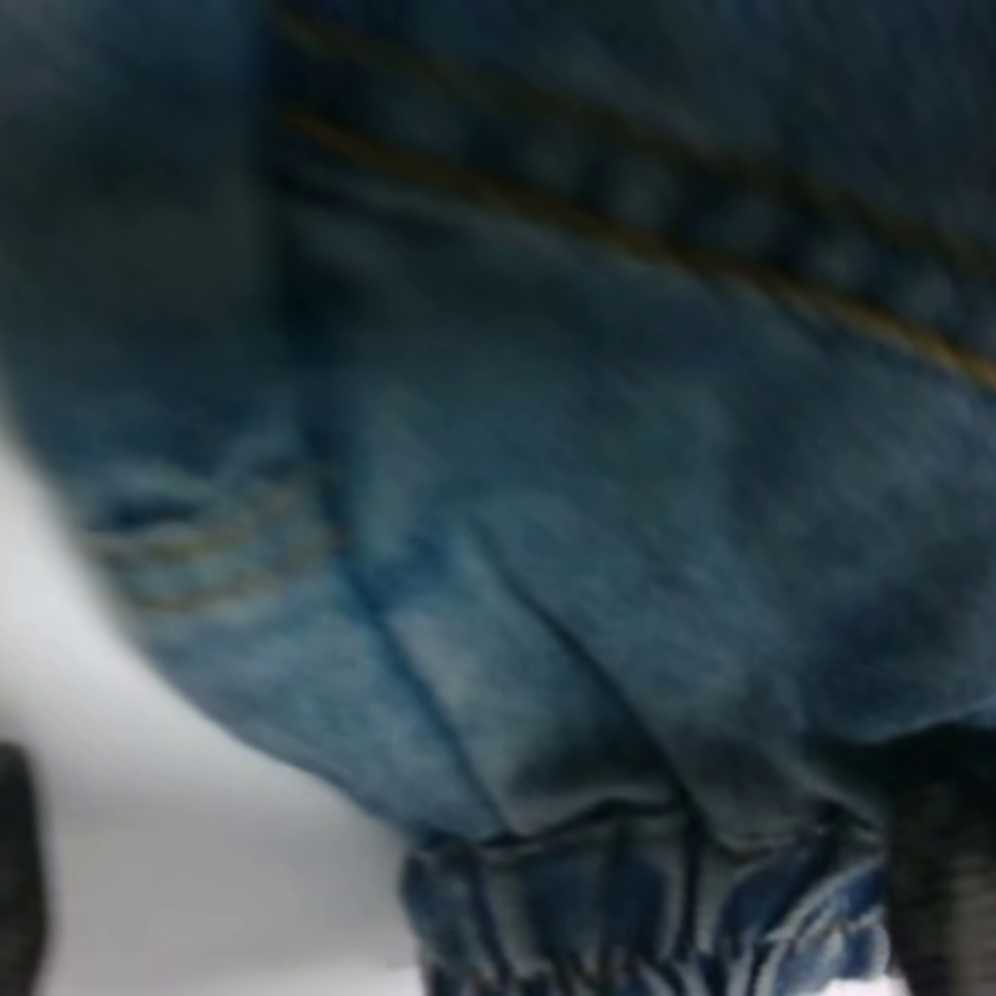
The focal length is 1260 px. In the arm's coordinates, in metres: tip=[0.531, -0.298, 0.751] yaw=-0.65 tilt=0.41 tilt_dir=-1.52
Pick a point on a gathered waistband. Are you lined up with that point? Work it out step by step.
Gathered waistband: pixel (627, 914)
Going straight down, the gripper lands at: (451, 813)
Offset right in the image ≈ 0.018 m
Offset up in the image ≈ -0.017 m
Image right, in the arm's axes = (cos(yaw), sin(yaw)) = (cos(-0.65), sin(-0.65)) = (0.796, -0.605)
Image up, in the arm's axes = (-sin(yaw), cos(yaw)) = (0.605, 0.796)
Move = offset right · image right + offset up · image up = 0.018 · (0.796, -0.605) + (-0.017) · (0.605, 0.796) = (0.004, -0.024) m
New position = tip + move = (0.531, -0.298) + (0.004, -0.024) = (0.535, -0.322) m
Length of the move = √(0.004² + (-0.024)²) = 0.024 m
Lined up (within 0.02 m)? 0.024 ≥ 0.02, so no
